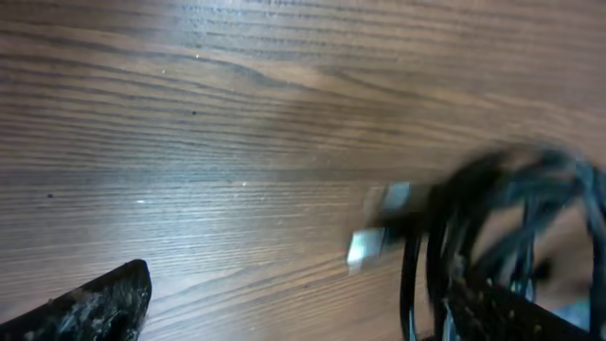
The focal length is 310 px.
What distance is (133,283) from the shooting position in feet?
0.283

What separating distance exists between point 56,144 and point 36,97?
2.5cm

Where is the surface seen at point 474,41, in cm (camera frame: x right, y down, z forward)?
(13.0, -9.9, 23.1)

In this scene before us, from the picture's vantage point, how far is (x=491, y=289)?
7.6 centimetres

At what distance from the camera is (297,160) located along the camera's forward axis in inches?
8.72

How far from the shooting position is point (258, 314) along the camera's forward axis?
286 millimetres

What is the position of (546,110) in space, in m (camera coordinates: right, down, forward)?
(0.245, -0.061, 0.306)

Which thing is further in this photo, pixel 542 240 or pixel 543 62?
pixel 542 240

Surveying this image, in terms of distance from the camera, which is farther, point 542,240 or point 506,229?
point 542,240

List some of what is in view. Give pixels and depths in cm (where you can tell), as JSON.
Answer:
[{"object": "silver plug", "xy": [376, 227], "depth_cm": 29.1}, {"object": "cables", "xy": [461, 204]}]

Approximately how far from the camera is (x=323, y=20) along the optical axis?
18.2cm

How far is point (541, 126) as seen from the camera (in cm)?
31.5

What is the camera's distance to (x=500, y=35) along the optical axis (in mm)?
239

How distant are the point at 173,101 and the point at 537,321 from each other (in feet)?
0.581

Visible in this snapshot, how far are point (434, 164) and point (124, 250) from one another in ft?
0.842

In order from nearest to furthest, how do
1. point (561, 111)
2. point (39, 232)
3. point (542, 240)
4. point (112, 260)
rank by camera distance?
1. point (39, 232)
2. point (112, 260)
3. point (561, 111)
4. point (542, 240)

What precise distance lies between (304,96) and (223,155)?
0.065 m

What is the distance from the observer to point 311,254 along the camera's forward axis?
0.899 ft
